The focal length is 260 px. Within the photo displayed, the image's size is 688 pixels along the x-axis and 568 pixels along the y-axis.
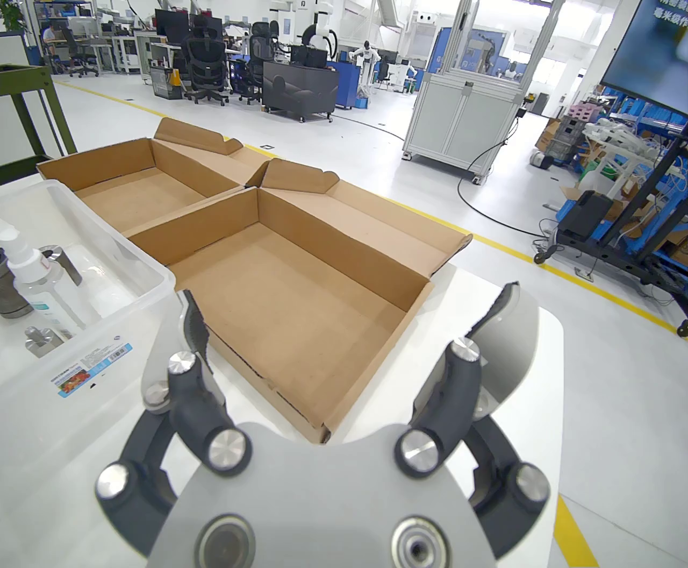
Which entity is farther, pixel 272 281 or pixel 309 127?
pixel 309 127

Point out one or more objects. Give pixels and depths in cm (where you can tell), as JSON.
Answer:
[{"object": "bin", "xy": [135, 268], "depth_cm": 28.1}, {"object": "bottle", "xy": [24, 275]}, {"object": "silver stud", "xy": [41, 341]}]

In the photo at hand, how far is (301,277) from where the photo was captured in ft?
1.30

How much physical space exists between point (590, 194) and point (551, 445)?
1870 mm

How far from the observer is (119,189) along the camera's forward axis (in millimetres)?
505

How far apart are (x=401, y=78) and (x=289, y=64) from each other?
4139 millimetres

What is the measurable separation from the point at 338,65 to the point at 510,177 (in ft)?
10.06

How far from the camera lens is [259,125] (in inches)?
121.32

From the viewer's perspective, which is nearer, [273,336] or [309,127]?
[273,336]

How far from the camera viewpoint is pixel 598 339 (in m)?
1.19

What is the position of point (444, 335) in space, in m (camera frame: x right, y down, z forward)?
(0.149, 0.087, 0.353)

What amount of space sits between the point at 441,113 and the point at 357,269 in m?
2.74

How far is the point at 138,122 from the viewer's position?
8.509 ft

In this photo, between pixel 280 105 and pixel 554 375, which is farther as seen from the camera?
pixel 280 105

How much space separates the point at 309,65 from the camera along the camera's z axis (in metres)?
3.29

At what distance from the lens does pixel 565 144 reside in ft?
9.43

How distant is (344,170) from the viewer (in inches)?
93.33

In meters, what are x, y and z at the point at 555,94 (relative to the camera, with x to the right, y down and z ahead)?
(3.947, -3.209, 4.227)
